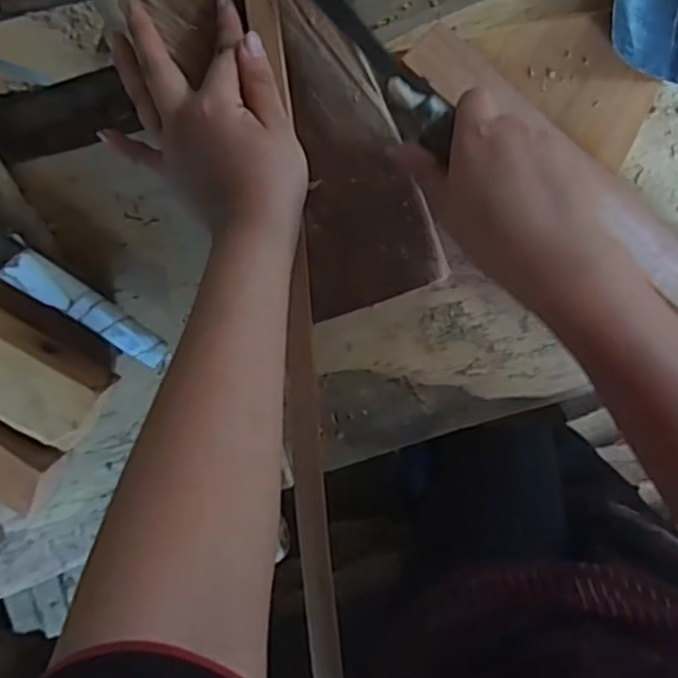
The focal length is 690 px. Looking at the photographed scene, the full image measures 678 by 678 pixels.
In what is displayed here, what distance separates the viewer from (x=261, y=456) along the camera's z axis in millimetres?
324

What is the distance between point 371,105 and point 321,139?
0.116 ft

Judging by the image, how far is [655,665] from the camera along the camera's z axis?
44.0cm

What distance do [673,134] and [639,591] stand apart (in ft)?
1.06

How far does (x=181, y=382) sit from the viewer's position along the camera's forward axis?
329 millimetres

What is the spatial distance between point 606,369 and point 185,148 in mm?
245

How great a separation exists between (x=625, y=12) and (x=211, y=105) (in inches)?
10.20

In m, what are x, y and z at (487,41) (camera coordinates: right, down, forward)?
(0.100, -0.199, 0.416)

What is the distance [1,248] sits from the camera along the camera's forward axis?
1.555 feet

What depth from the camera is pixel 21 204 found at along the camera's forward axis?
49.5 centimetres

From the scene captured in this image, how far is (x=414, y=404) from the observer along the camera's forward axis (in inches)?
19.32

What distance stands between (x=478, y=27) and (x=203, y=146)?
0.686ft

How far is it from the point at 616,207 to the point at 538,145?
11.8 cm

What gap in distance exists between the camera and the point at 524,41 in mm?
412

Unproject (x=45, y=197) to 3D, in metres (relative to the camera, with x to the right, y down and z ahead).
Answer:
(-0.193, -0.104, 0.497)

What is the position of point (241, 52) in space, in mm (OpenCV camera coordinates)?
(-51, -161, 369)

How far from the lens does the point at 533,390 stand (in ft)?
1.54

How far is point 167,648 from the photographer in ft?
0.88
